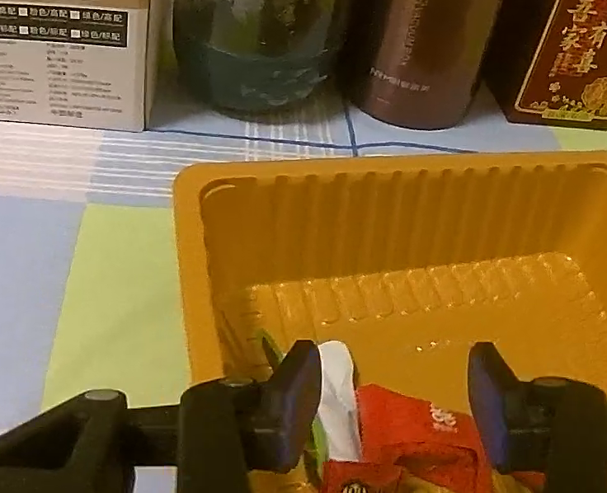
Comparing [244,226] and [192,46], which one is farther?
[192,46]

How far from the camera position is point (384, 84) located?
0.436 meters

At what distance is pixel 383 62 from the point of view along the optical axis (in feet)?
1.395

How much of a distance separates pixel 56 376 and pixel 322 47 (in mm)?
265

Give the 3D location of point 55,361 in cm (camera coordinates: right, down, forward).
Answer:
(-12.5, 5.8, 28.7)

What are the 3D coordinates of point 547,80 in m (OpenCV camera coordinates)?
(0.190, -0.131, 0.446)

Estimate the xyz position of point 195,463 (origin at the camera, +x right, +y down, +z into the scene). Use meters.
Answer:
(-0.015, 0.029, 0.080)

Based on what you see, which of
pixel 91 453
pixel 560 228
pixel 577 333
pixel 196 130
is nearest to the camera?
pixel 91 453

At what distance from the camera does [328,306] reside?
1.102ft

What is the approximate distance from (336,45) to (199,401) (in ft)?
1.158

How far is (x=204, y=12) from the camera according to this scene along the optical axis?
37.4 centimetres

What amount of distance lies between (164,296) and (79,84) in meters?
0.158

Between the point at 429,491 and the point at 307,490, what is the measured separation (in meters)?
0.057

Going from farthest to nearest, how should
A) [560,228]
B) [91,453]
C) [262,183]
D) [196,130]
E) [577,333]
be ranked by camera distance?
[196,130] → [560,228] → [577,333] → [262,183] → [91,453]

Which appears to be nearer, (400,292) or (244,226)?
(244,226)

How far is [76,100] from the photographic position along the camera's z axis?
0.384 metres

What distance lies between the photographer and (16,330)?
0.295m

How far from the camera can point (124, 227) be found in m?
0.350

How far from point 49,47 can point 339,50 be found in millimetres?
199

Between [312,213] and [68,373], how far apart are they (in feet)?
0.495

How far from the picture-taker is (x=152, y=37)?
0.365 m

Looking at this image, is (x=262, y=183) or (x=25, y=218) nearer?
(x=262, y=183)

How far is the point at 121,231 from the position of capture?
349 millimetres
